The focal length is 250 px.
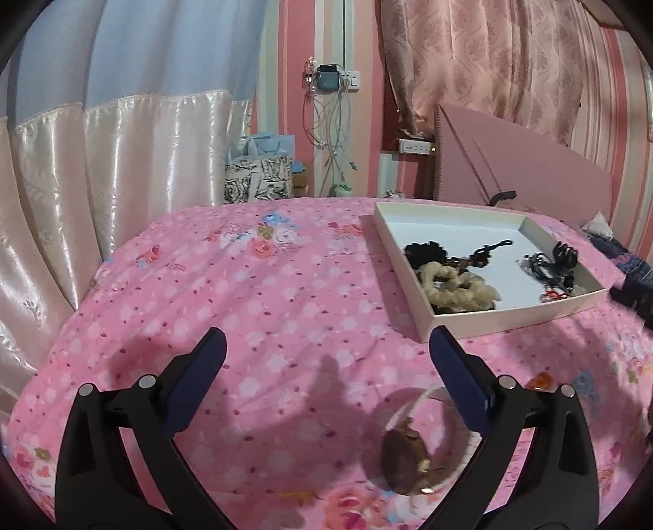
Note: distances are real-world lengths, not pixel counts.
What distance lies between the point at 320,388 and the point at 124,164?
425 mm

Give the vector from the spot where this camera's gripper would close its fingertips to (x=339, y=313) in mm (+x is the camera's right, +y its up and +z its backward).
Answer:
(12, -14, -94)

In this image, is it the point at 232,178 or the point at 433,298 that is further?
the point at 232,178

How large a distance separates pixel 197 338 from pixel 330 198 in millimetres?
357

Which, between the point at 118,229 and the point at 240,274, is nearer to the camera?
the point at 240,274

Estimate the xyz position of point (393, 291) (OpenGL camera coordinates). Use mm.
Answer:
(70, -33, -253)

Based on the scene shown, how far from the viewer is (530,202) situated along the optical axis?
1010 mm

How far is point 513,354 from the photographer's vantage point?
0.17 meters

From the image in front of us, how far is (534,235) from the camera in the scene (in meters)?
0.36

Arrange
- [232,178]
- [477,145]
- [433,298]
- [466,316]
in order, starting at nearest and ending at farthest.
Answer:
[466,316] → [433,298] → [232,178] → [477,145]

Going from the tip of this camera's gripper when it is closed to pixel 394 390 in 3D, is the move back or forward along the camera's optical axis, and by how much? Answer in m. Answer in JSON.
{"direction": "forward", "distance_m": 0.027}

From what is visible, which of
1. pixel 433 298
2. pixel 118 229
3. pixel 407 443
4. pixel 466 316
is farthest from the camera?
pixel 118 229

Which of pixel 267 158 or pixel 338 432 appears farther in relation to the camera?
pixel 267 158

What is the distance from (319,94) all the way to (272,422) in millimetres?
1081

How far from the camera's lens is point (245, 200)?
0.65 meters

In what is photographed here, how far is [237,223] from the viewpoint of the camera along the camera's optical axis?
362 millimetres

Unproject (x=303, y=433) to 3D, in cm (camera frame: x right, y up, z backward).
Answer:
(-1.4, -11.0, -13.0)

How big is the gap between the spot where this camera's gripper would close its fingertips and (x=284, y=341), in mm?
79

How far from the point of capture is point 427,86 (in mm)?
847

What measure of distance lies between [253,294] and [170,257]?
0.14 meters

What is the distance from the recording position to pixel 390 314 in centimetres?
22.4

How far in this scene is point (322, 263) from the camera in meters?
0.29

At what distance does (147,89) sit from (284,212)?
0.34 m

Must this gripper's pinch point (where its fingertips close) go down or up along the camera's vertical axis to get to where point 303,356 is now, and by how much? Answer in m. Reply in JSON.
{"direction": "down", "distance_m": 0.040}

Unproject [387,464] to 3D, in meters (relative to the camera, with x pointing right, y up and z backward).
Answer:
(0.035, -0.116, -0.104)

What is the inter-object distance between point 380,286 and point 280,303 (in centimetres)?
10.4

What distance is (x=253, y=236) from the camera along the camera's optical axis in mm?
309
